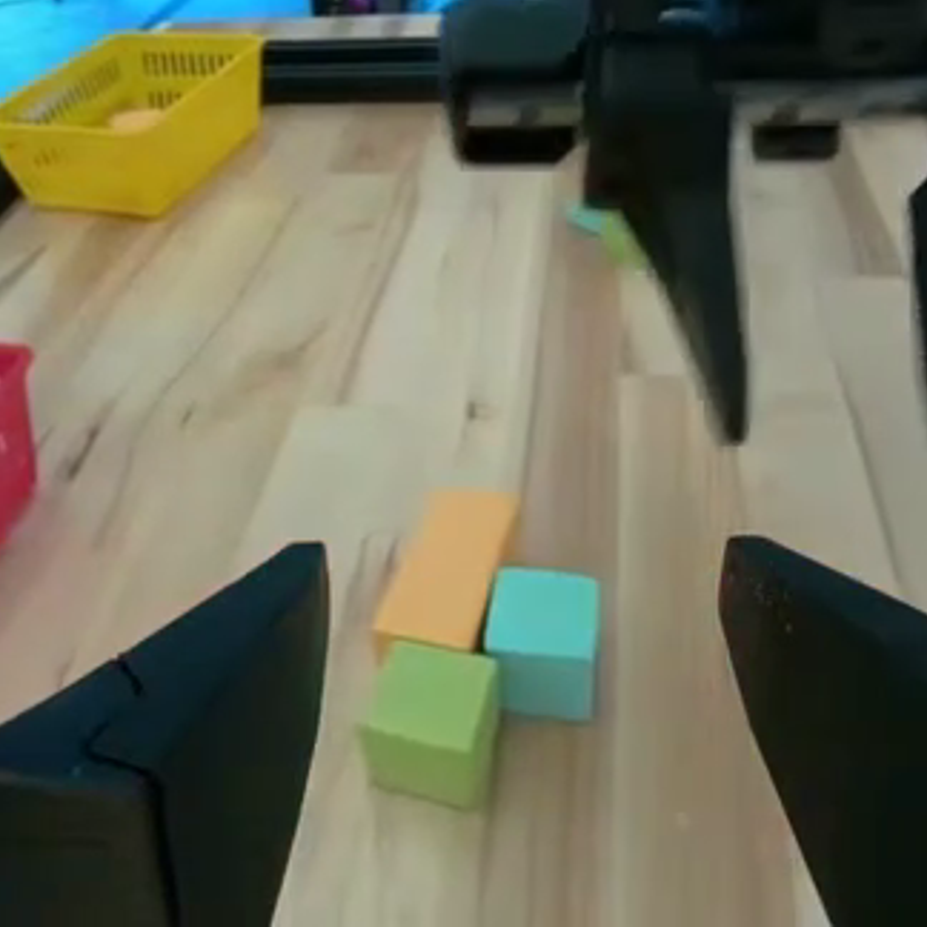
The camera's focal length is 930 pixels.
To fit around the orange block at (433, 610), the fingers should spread 2.8 centimetres.
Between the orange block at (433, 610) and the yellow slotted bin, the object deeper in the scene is the yellow slotted bin.
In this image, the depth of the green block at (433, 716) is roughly 23.7 centimetres.
